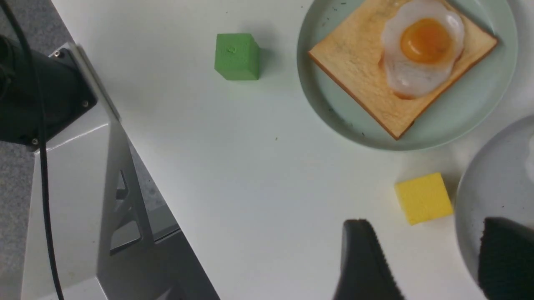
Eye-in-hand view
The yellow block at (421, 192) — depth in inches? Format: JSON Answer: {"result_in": 12.1}
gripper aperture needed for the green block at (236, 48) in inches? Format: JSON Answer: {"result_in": 1.7}
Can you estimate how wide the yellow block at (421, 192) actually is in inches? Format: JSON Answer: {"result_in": 1.4}
